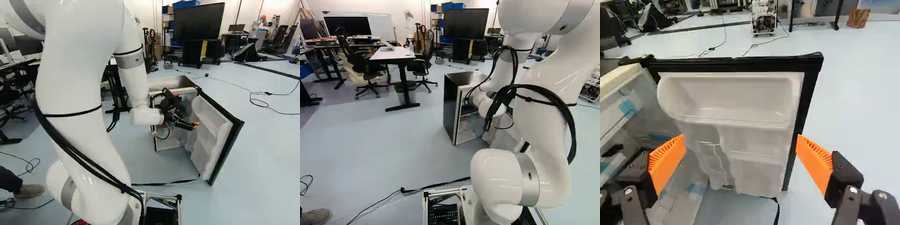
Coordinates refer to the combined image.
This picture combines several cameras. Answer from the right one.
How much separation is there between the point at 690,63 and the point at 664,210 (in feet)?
2.415

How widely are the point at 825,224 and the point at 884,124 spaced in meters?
0.943

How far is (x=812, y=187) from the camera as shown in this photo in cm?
88.2

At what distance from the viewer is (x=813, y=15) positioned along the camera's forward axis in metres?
3.211

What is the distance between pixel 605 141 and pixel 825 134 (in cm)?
126.8

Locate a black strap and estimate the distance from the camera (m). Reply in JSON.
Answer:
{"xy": [775, 222], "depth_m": 0.751}

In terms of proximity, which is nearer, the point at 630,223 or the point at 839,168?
the point at 630,223

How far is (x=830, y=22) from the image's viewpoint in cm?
323.0

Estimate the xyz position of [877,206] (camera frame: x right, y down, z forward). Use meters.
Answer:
(0.086, 0.064, 0.103)

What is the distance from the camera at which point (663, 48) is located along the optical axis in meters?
3.003

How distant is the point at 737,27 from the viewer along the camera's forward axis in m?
3.742

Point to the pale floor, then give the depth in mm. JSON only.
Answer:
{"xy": [869, 113], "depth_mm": 1290}

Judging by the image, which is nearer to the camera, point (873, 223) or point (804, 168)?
point (873, 223)

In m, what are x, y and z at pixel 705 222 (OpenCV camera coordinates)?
(-0.234, 0.574, 0.761)

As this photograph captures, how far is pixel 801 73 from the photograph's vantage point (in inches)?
13.58

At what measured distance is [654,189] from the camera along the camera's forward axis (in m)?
0.117

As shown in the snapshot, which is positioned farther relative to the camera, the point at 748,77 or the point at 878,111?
the point at 878,111

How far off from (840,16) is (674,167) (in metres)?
4.222

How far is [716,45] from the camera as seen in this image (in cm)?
287.4
